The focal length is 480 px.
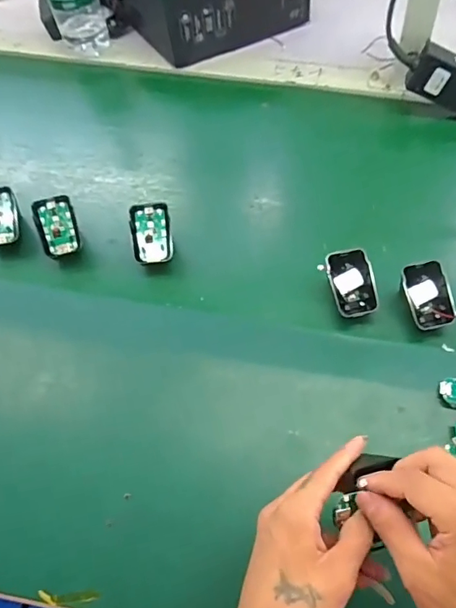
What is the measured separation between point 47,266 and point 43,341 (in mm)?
112

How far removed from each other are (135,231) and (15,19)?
565mm

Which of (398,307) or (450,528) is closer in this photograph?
(450,528)

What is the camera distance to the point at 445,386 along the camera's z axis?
433 mm

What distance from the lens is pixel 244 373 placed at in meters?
0.482

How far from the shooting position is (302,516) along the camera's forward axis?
28.5 centimetres

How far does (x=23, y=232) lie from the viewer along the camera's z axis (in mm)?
609

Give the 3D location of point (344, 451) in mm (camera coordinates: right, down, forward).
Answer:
(83, 106, 321)

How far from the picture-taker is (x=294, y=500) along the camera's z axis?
29.4cm

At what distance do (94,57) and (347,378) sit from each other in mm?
635

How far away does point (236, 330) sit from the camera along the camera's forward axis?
0.512 m

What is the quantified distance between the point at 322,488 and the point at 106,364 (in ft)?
0.888

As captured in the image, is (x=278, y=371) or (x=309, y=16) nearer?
(x=278, y=371)

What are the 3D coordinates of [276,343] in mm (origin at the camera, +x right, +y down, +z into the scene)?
(52, 45, 500)

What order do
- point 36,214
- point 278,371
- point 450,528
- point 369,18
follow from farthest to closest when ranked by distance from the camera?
point 369,18 > point 36,214 > point 278,371 > point 450,528

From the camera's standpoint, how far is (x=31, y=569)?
15.36 inches

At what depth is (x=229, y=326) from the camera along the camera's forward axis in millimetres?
515

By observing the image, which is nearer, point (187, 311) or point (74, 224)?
point (187, 311)

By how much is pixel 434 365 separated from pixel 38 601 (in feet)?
1.368

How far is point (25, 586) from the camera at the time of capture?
384mm

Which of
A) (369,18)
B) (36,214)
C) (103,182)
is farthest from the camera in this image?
(369,18)

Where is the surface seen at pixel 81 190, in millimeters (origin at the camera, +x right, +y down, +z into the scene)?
(-177, -131, 647)
